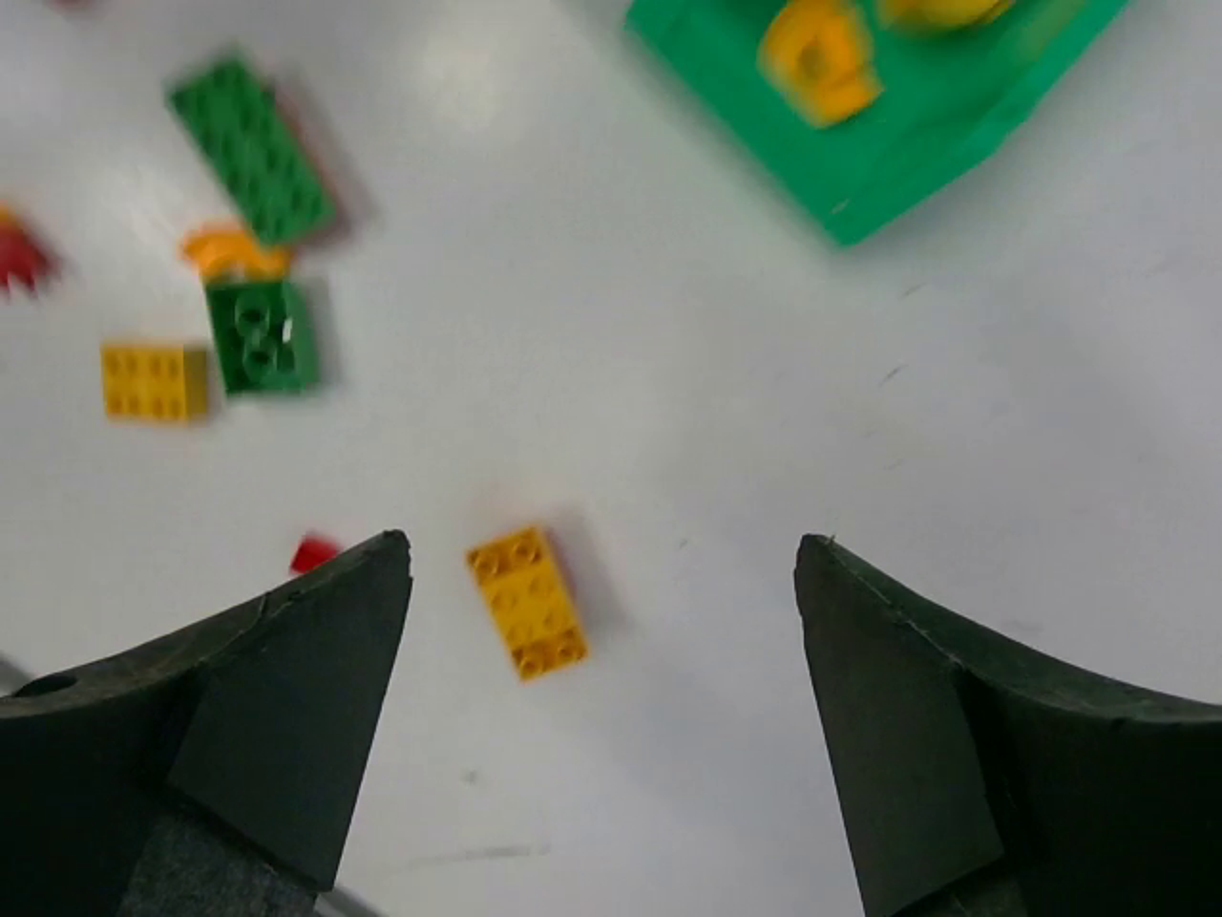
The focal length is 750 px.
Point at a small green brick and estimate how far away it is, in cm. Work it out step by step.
Location: (260, 319)
Opposite edges: (254, 283), (272, 392)
Apparent span = √((272 - 254)² + (392 - 283)²) = 110 px
Real span ≈ 4.4 cm
Depth = focal length · real span / apparent span = 750 · 4.4 / 110 = 30.0 cm
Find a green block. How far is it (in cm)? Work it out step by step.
Location: (222, 104)
Opposite edges: (218, 175), (289, 130)
Apparent span = √((289 - 218)² + (175 - 130)²) = 84 px
Real span ≈ 3.2 cm
Depth = focal length · real span / apparent span = 750 · 3.2 / 84 = 28.6 cm
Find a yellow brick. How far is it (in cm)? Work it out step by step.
Location: (155, 383)
Opposite edges: (154, 344), (154, 421)
Apparent span = 421 - 344 = 77 px
Real span ≈ 3.1 cm
Depth = focal length · real span / apparent span = 750 · 3.1 / 77 = 30.2 cm
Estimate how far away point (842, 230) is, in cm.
28.9
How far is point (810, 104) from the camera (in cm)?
30.7
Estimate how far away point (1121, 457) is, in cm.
36.6
